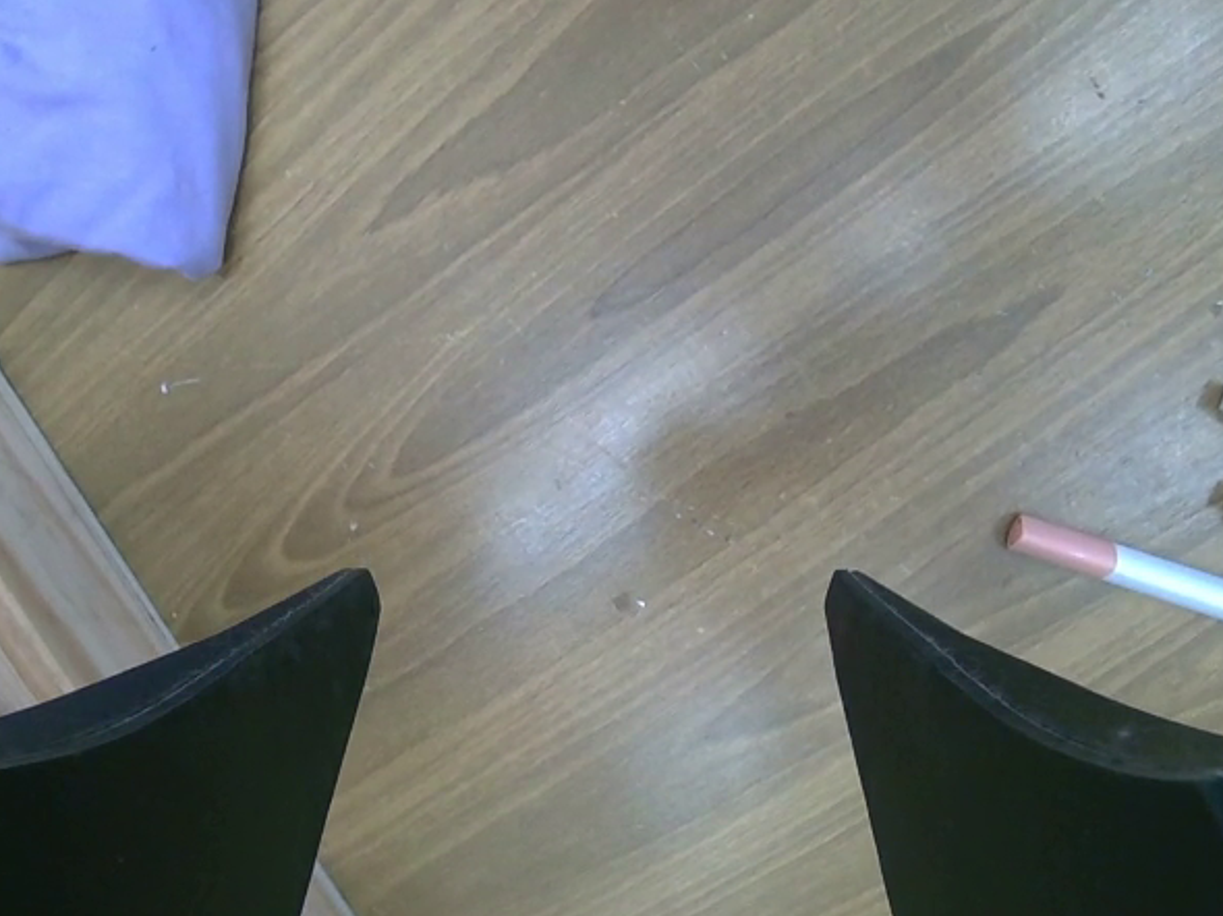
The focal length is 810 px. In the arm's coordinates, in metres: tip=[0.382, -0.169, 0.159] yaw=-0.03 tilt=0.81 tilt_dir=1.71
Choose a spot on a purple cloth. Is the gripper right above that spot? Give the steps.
Purple cloth: at (104, 83)
Going straight down, the gripper lands at: (683, 508)
Error right in the picture: about -0.184 m
Error up in the picture: about 0.141 m
Picture right, in the arm's axes = (cos(yaw), sin(yaw)) = (cos(-0.03), sin(-0.03)) = (1.000, -0.030)
Picture up, in the arm's axes = (-sin(yaw), cos(yaw)) = (0.030, 1.000)
Move = error right * picture right + error up * picture up = -0.184 * (1.000, -0.030) + 0.141 * (0.030, 1.000) = (-0.180, 0.147) m
New position = tip + move = (0.382, -0.169) + (-0.180, 0.147) = (0.202, -0.022) m
Length of the move = sqrt((-0.180)^2 + 0.147^2) = 0.232 m
Lined up (within 0.02 m)? 0.232 >= 0.02, so no
